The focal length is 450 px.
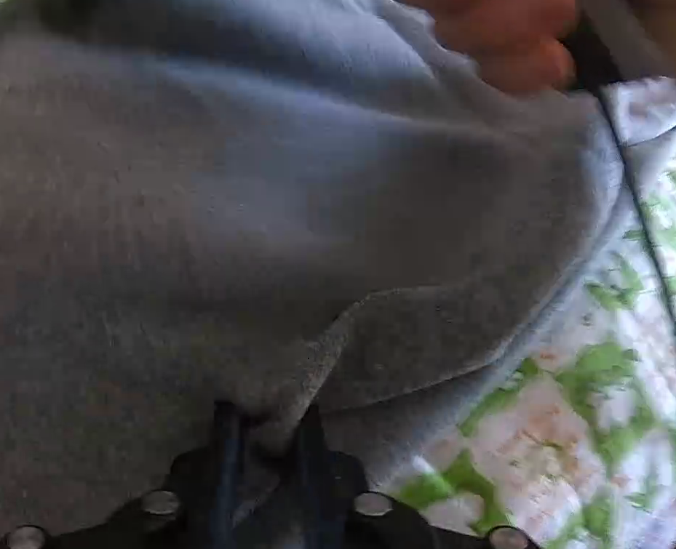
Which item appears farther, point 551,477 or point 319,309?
point 551,477

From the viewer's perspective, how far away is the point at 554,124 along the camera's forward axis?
0.185 m

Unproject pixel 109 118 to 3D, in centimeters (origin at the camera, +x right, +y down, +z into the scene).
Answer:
(-7.2, -5.2, 12.6)

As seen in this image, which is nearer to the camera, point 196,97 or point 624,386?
point 196,97

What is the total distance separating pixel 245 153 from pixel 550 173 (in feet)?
0.396

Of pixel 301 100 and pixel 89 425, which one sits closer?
pixel 89 425

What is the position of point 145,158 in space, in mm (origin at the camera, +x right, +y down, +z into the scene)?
(-56, -35, 122)

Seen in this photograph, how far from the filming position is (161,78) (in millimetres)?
141

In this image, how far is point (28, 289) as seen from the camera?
3.79 inches

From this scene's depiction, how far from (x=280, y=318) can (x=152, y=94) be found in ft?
0.293

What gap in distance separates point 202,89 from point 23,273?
8.8cm

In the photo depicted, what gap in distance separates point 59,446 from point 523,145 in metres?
0.194

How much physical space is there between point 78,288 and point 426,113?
0.466 feet

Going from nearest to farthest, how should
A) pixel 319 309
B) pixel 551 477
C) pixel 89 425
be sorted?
pixel 89 425, pixel 319 309, pixel 551 477

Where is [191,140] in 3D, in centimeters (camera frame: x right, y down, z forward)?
(-4.5, -4.3, 13.2)

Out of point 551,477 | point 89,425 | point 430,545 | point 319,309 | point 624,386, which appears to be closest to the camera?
point 430,545

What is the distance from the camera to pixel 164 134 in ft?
0.425

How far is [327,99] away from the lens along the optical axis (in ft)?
0.522

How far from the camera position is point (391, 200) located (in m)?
0.145

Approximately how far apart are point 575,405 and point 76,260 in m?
0.189

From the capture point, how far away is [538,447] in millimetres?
152

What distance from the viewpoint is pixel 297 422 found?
100 mm

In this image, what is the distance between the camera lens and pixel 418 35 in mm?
197
